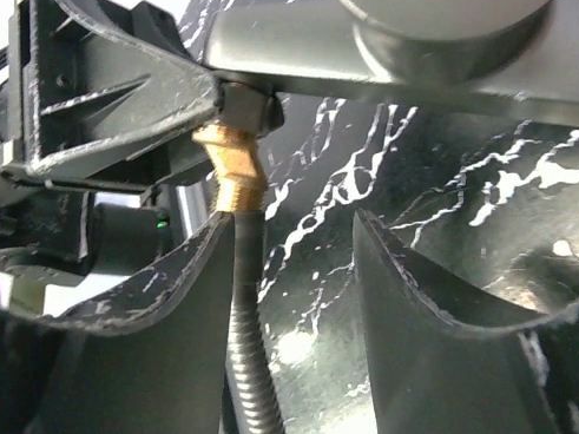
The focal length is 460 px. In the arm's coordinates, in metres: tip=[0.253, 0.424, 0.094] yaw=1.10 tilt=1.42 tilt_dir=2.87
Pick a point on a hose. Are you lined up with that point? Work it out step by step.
Hose: at (257, 406)
Spot straight below the gripper: (444, 254)
Gap right in the picture: about -0.046 m
Gap up in the picture: about -0.056 m
Picture right, in the arm's axes = (cos(yaw), sin(yaw)) = (cos(1.10), sin(1.10)) = (0.454, 0.891)
Picture up, in the arm's axes = (-sin(yaw), cos(yaw)) = (-0.891, 0.454)
Move = gap right * picture right + gap up * picture up = -0.046 * (0.454, 0.891) + (-0.056) * (-0.891, 0.454) = (0.029, -0.066) m
New position = tip + move = (0.253, 0.424) + (0.029, -0.066) = (0.282, 0.358) m
Distance to move = sqrt(0.029^2 + (-0.066)^2) = 0.072 m
Lined up (within 0.02 m)? 0.072 >= 0.02, so no
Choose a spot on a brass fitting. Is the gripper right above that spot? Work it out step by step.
Brass fitting: at (230, 146)
Spot straight below the gripper: (444, 254)
Gap right in the picture: about -0.015 m
Gap up in the picture: about 0.027 m
Picture right, in the arm's axes = (cos(yaw), sin(yaw)) = (cos(1.10), sin(1.10)) = (0.454, 0.891)
Picture up, in the arm's axes = (-sin(yaw), cos(yaw)) = (-0.891, 0.454)
Move = gap right * picture right + gap up * picture up = -0.015 * (0.454, 0.891) + 0.027 * (-0.891, 0.454) = (-0.031, -0.001) m
New position = tip + move = (0.253, 0.424) + (-0.031, -0.001) = (0.222, 0.423) m
Distance to move = sqrt((-0.031)^2 + (-0.001)^2) = 0.031 m
Lined up (within 0.02 m)? 0.031 >= 0.02, so no
